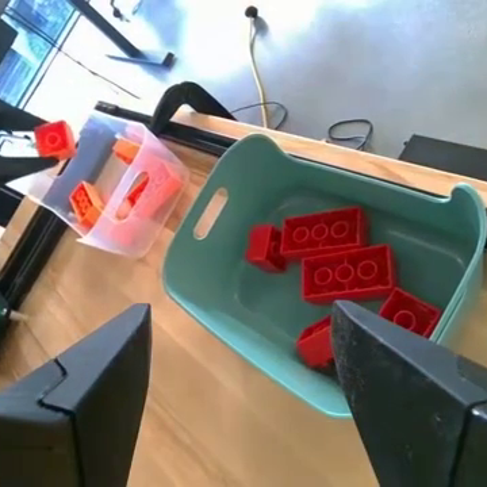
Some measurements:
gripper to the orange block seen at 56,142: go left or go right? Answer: left
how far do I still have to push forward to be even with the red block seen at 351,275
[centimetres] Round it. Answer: 20
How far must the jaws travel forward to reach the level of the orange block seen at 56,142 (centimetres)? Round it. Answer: 35
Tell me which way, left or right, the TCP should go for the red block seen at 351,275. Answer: right
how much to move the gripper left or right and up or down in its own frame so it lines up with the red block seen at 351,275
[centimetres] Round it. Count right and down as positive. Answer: [10, 8]
